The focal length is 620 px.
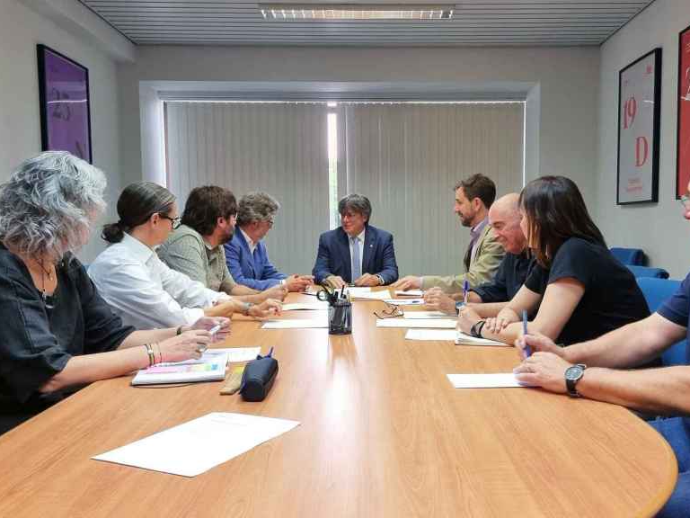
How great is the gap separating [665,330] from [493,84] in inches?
169

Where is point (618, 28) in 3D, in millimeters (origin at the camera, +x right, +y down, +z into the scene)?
(2244, -1891, 4955)

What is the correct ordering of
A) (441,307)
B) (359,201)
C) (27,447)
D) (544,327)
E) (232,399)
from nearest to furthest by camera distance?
(27,447), (232,399), (544,327), (441,307), (359,201)

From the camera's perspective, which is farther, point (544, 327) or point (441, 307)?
point (441, 307)

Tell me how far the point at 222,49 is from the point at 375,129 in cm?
159

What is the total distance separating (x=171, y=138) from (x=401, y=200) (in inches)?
91.3

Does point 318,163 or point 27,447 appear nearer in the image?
point 27,447

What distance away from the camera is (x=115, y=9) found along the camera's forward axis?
15.3 ft

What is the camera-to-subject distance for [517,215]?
278 cm

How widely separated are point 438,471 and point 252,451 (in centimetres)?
35

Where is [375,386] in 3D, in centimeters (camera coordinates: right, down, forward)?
(8, 33, 162)

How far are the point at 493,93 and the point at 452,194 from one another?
3.43 feet

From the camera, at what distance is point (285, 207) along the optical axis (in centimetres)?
610

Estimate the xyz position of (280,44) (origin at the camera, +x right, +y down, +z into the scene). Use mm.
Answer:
(-561, -1886, 5499)

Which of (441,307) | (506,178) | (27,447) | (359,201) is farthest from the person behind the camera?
(506,178)

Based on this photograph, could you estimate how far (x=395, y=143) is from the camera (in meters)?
6.07

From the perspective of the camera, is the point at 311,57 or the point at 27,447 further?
the point at 311,57

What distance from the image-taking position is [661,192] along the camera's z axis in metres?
4.27

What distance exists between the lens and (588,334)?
2.15m

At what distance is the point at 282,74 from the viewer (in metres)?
5.60

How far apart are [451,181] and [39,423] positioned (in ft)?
16.7

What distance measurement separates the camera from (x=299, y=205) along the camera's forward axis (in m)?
6.11

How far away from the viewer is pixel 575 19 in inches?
186
